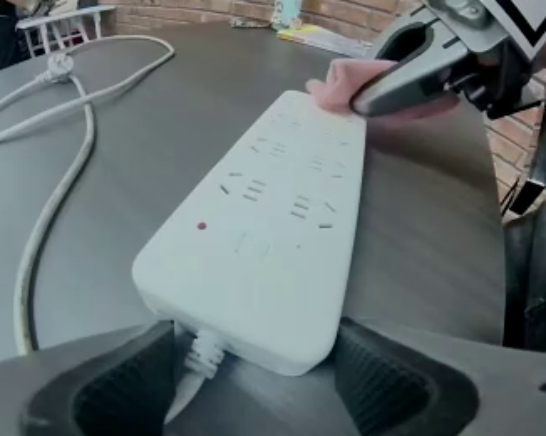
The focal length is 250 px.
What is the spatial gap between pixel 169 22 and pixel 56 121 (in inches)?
49.05

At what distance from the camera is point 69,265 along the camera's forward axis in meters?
0.114

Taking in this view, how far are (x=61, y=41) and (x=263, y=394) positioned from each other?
6.766 ft

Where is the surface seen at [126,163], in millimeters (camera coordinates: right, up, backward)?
(-113, 41, -174)

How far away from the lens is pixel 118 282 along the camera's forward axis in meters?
0.115

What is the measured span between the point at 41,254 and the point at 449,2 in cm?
32.2

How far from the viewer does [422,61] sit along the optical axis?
0.514 ft

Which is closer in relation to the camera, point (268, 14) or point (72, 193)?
point (72, 193)

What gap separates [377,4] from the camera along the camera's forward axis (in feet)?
1.833

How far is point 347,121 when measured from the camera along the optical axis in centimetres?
20.3

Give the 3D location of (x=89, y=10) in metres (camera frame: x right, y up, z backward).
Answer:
(-1.185, 1.342, -1.098)

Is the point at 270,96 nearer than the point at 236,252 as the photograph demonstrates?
No

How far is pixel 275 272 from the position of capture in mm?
114

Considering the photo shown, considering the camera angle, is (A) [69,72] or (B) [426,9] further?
(A) [69,72]

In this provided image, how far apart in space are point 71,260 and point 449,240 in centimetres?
24.6

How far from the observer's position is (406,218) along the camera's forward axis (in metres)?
0.176

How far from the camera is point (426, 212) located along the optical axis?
7.26 inches
